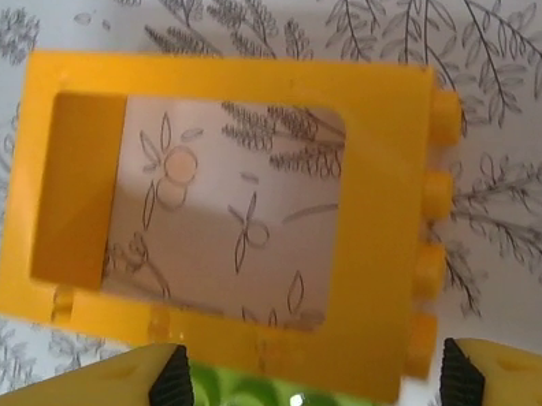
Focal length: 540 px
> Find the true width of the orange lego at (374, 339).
6.2 cm
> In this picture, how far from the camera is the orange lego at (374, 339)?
10.0 cm
